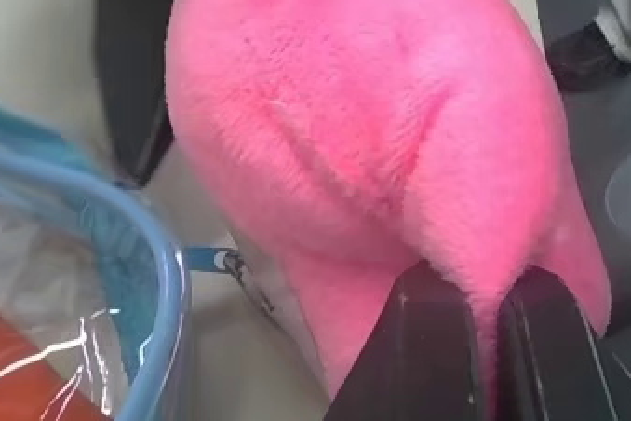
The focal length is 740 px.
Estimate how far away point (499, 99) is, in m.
0.09
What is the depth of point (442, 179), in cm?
8.3
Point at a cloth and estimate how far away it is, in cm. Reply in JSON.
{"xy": [367, 114], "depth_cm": 8.8}
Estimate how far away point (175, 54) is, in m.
0.10
